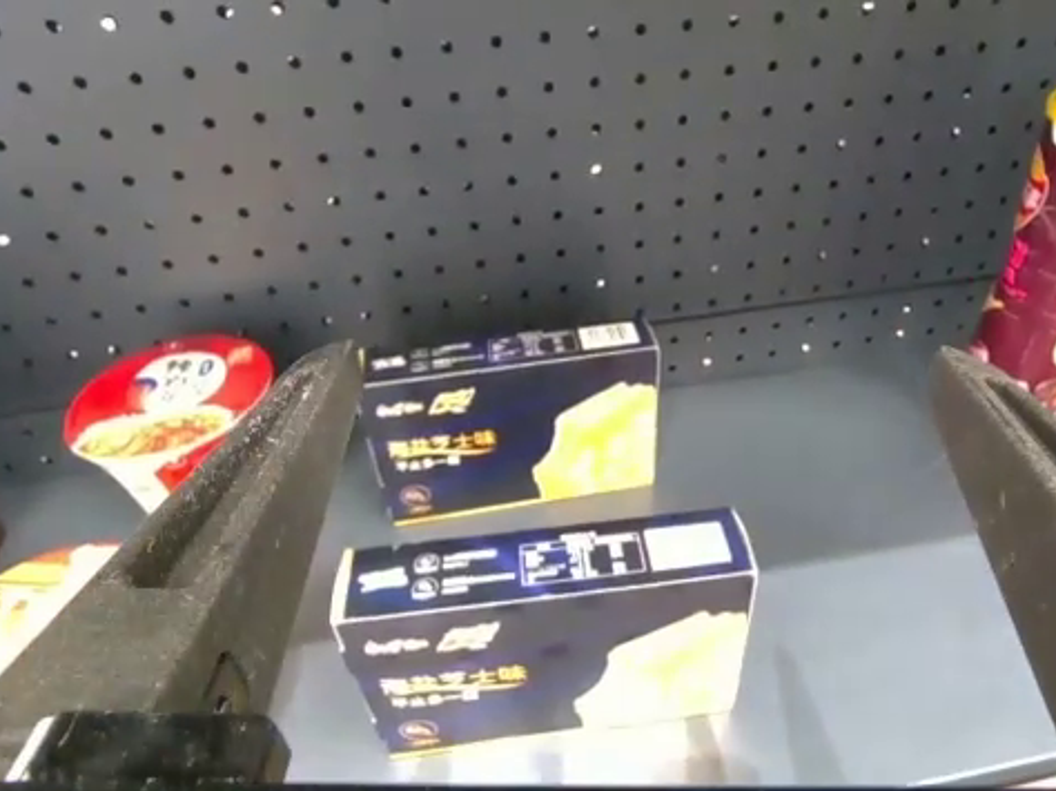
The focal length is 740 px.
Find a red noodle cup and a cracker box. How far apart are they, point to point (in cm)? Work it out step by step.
Red noodle cup: at (152, 413), depth ≈ 35.2 cm
Cracker box: at (538, 631), depth ≈ 27.8 cm
Offset across the image ≈ 20.7 cm
Depth offset = 35.2 - 27.8 = 7.4 cm
Distance = √(offset across the image² + depth offset²) = √(20.7² + 7.4²) = 22.0 cm
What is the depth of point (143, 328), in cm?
42.1
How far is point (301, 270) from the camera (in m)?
0.42
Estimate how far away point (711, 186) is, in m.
0.44
